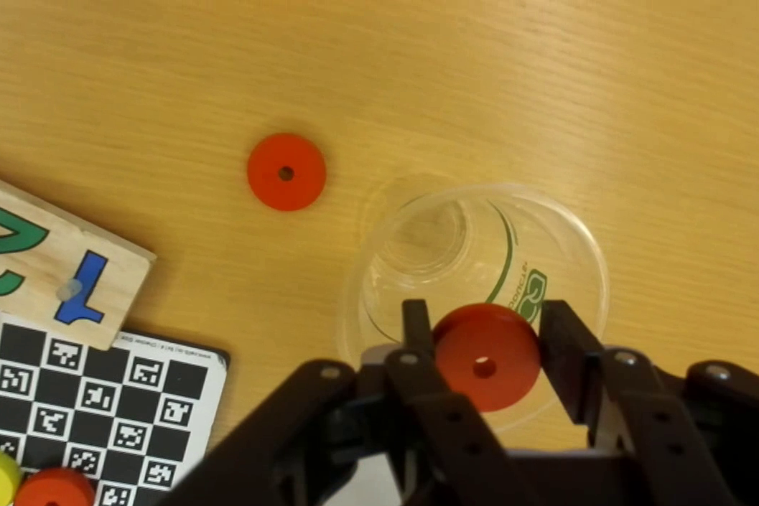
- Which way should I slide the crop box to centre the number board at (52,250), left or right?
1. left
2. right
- 1. left
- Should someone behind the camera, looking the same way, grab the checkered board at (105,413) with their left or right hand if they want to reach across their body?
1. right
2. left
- 1. right
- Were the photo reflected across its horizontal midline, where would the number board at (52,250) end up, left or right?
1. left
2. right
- 1. left
